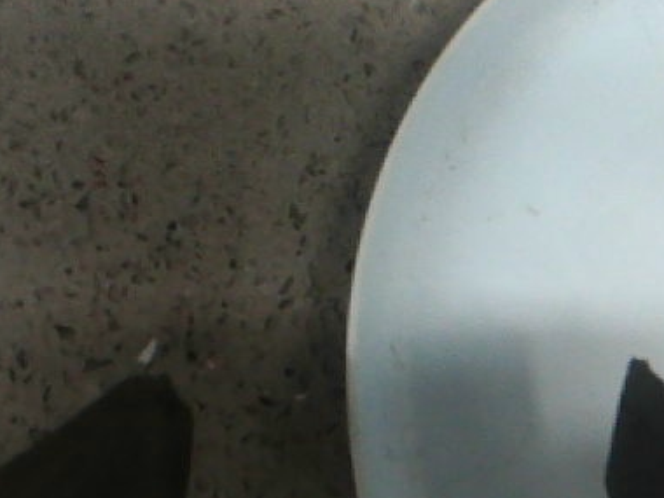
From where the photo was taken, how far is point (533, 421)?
15.9 cm

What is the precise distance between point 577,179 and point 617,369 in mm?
38

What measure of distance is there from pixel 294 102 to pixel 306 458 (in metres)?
0.066

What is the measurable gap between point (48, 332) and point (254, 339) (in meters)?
0.035

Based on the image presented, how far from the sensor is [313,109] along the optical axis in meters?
0.164

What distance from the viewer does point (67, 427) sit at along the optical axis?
10.1 cm

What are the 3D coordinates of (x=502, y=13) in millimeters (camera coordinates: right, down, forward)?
(30, -42, 151)

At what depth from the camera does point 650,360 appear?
0.532ft

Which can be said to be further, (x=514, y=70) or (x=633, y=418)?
(x=514, y=70)

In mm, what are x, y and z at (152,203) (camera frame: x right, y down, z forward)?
(-32, -8, 158)

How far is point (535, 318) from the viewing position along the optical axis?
0.527 ft

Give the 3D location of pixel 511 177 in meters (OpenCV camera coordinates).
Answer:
(0.034, -0.014, 0.160)

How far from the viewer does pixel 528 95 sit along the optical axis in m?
0.159

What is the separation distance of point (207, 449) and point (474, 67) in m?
0.082

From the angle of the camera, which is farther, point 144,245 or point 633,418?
point 144,245

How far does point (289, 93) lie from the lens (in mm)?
164

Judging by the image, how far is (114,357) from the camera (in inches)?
6.03

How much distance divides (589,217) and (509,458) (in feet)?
0.161

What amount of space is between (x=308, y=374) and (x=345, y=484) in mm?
21

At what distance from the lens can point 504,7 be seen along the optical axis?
0.151 m

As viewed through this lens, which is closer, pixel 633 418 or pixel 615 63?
pixel 633 418
